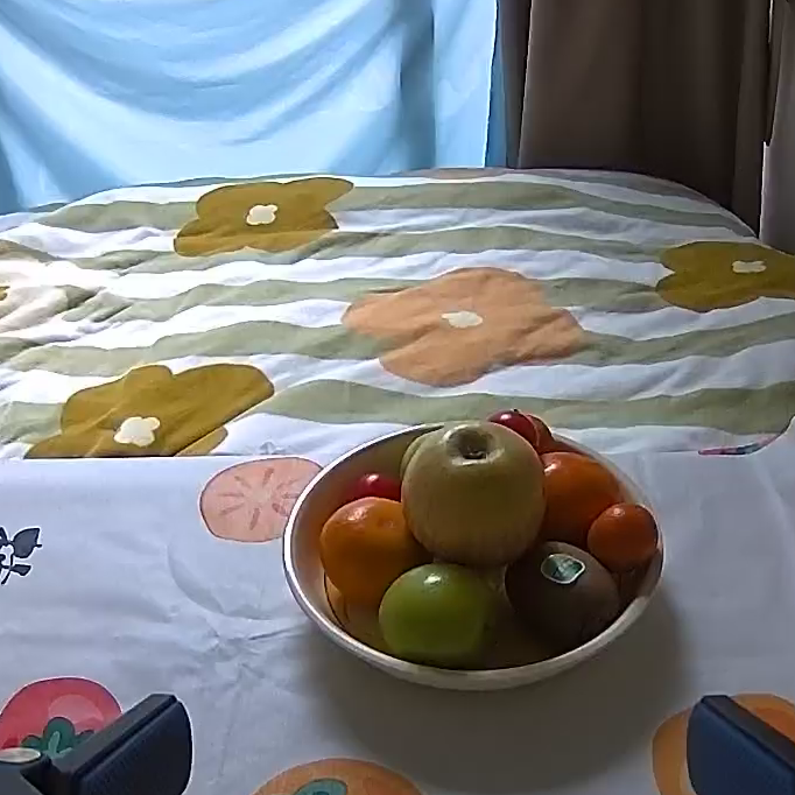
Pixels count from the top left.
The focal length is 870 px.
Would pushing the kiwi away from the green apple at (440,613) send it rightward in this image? yes
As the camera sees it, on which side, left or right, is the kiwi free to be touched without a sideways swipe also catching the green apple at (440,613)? right
